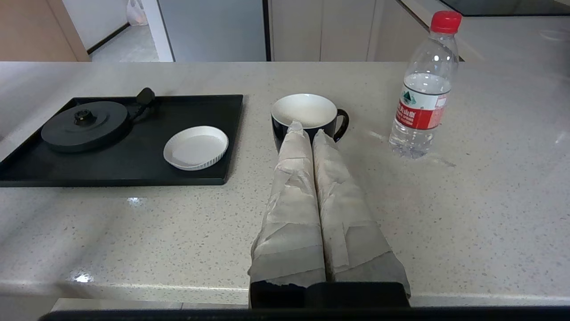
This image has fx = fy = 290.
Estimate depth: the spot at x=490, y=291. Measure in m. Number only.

0.306

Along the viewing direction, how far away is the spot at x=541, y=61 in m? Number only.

0.695

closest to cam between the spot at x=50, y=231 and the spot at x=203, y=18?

spot at x=50, y=231

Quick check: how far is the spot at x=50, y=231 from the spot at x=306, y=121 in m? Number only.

0.365

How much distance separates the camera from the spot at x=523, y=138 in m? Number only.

0.483

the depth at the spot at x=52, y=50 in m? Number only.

2.466

